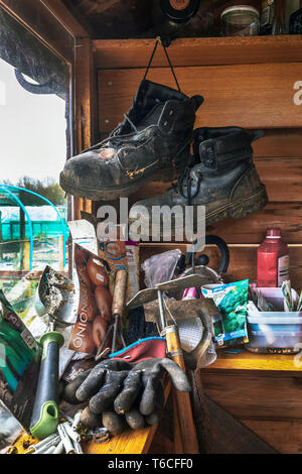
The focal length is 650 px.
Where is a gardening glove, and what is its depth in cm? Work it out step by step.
Pixel: (127, 386)
Edge pixels: (68, 401), (176, 364)
Apparent size = √((176 − 68)² + (401 − 364)²) = 114 px
True size ≈ 19.0 cm
Distance from the camera = focal length × true size ÷ apparent size = 650 × 19.0 ÷ 114 = 108.3 cm
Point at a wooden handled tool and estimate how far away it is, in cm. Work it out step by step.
Pixel: (179, 394)
Edge pixels: (159, 289), (193, 453)
Apparent size = √((193 − 159)² + (453 − 289)²) = 167 px
True size ≈ 30.7 cm
Distance from the camera = focal length × true size ÷ apparent size = 650 × 30.7 ÷ 167 = 119.5 cm
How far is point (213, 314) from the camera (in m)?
1.349
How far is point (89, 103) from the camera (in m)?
1.613
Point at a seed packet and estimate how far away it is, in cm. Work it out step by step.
Pixel: (92, 303)
Edge pixels: (91, 354), (92, 252)
Apparent size = √((92 − 91)² + (354 − 252)²) = 102 px
True size ≈ 20.4 cm
Distance from the camera = focal length × true size ÷ apparent size = 650 × 20.4 ÷ 102 = 130.0 cm
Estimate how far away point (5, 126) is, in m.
1.231
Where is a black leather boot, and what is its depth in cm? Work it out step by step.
Pixel: (137, 146)
Edge pixels: (74, 195), (200, 96)
Apparent size = √((200 − 74)² + (195 − 96)²) = 160 px
True size ≈ 34.0 cm
Distance from the camera = focal length × true size ÷ apparent size = 650 × 34.0 ÷ 160 = 138.1 cm
